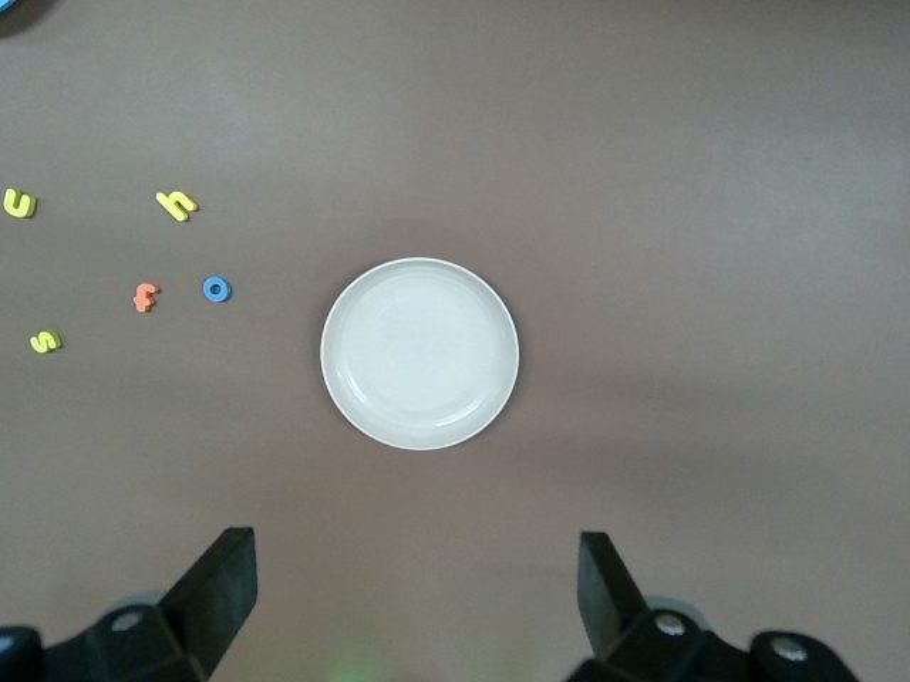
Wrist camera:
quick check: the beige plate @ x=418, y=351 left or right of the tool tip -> left
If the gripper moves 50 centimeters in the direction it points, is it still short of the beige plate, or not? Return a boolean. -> false
